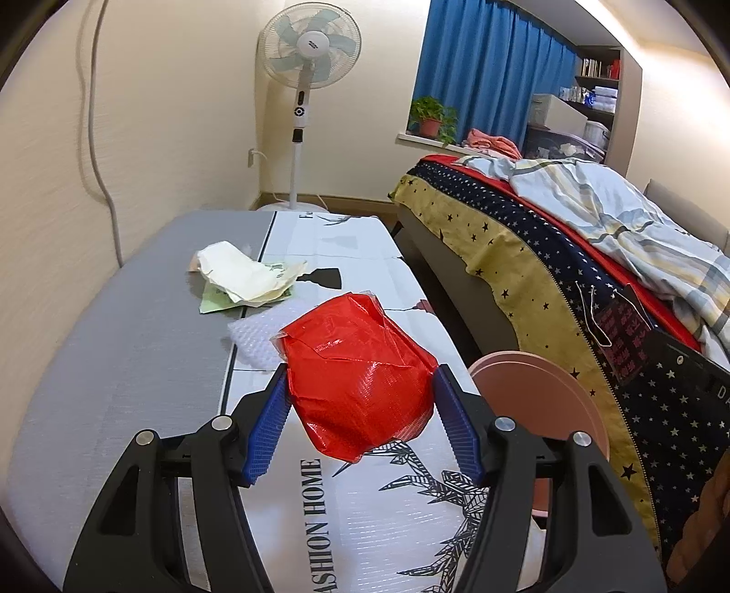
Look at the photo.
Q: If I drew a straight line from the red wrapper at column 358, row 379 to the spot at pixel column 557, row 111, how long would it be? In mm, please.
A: Best guess: 2713 mm.
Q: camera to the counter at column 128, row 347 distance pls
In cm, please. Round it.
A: 22 cm from the camera.
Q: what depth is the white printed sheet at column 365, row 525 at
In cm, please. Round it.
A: 15 cm or so.
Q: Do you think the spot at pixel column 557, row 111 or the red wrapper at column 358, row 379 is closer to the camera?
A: Looks like the red wrapper at column 358, row 379.
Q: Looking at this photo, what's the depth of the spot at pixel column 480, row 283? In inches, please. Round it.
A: Maybe 25 in.
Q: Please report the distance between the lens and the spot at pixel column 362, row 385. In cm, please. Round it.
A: About 11 cm.
